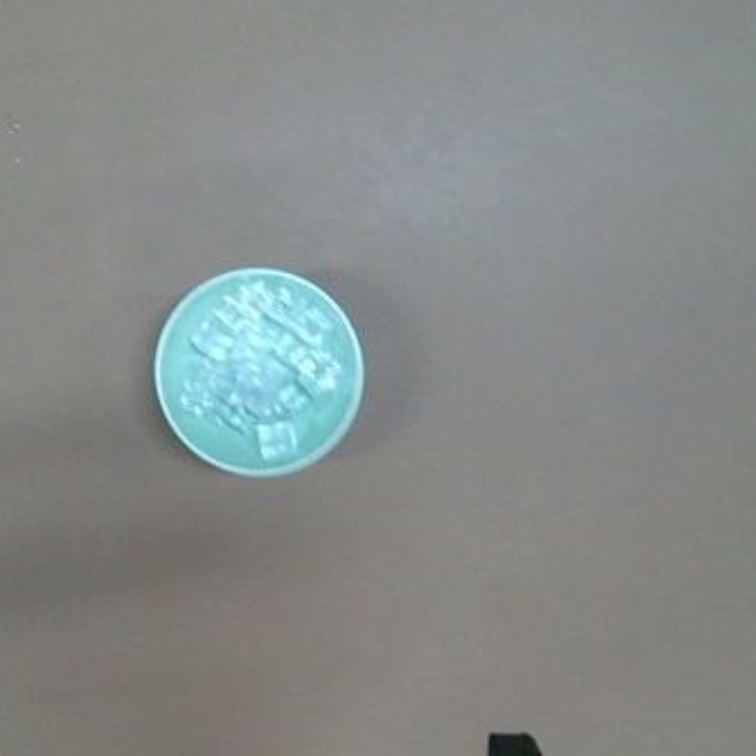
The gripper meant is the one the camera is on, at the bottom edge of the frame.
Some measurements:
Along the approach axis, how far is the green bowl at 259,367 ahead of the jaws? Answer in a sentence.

Counting only the direction the gripper points, the green bowl at 259,367 is ahead of the jaw tips by 42.3 cm.

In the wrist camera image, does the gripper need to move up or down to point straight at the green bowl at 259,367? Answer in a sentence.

As shown by the wrist cam, the gripper reaches the green bowl at 259,367 in aim by moving up.

